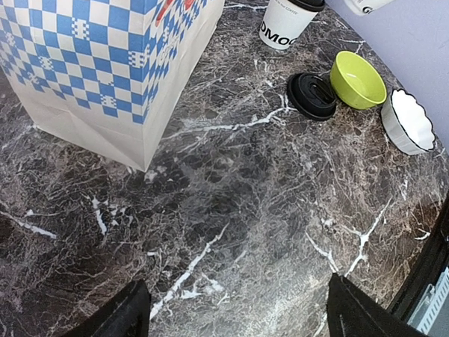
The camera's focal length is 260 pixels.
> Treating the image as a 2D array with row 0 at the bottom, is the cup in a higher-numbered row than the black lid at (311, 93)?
Yes.
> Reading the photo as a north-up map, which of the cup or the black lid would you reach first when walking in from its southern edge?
The black lid.
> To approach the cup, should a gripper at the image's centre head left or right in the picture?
Right.
